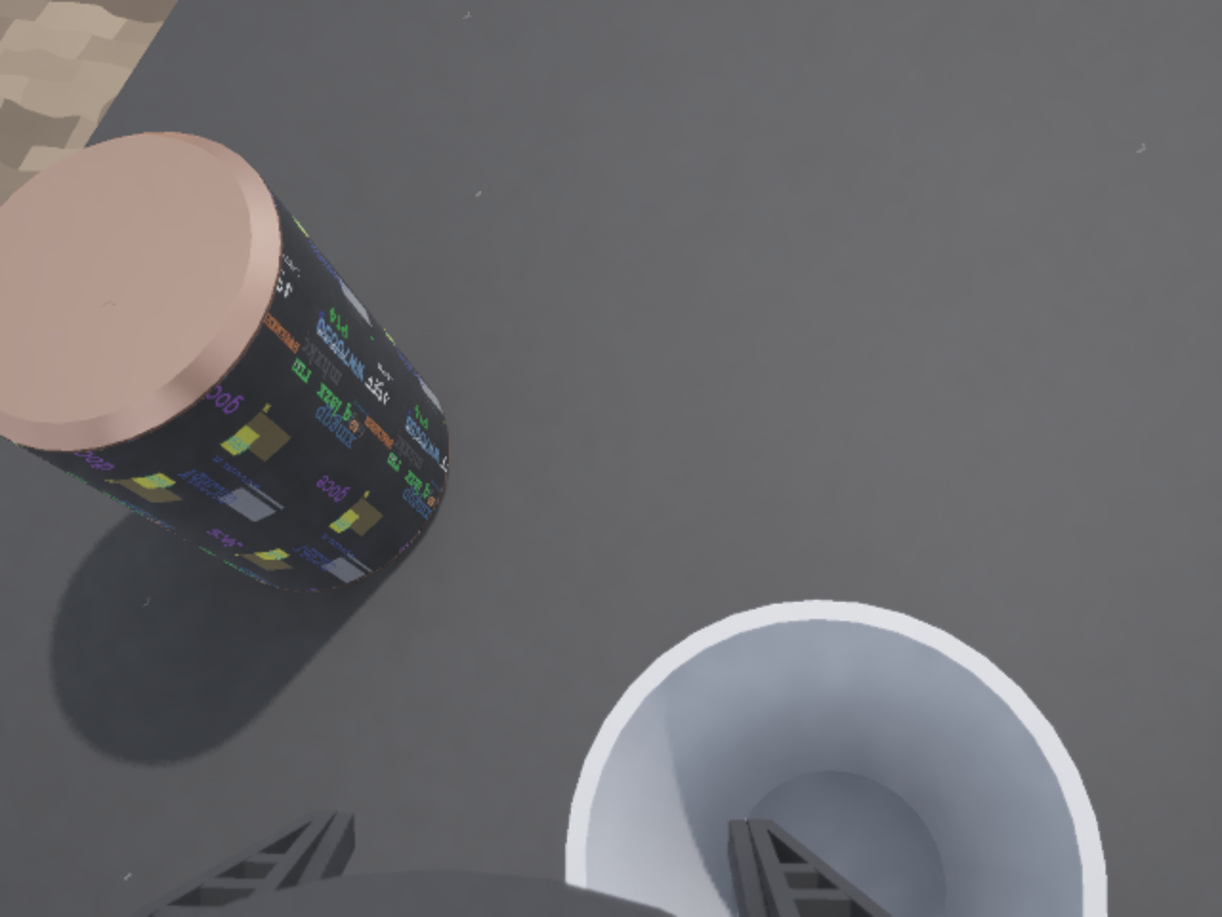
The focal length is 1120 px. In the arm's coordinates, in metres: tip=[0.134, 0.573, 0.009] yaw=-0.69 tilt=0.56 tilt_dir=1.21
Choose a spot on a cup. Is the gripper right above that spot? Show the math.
Cup: at (837, 770)
Going straight down, the gripper lands at: (578, 843)
Offset right in the image ≈ 0.038 m
Offset up in the image ≈ 0.023 m
Image right, in the arm's axes = (cos(yaw), sin(yaw)) = (cos(-0.69), sin(-0.69)) = (0.771, -0.637)
Image up, in the arm's axes = (-sin(yaw), cos(yaw)) = (0.637, 0.771)
Move = offset right * image right + offset up * image up = 0.038 * (0.771, -0.637) + 0.023 * (0.637, 0.771) = (0.044, -0.006) m
Target = tip + move = (0.134, 0.573) + (0.044, -0.006) = (0.178, 0.567) m
Length of the move = sqrt(0.044^2 + (-0.006)^2) = 0.044 m
Lined up (within 0.02 m)? 0.044 >= 0.02, so no
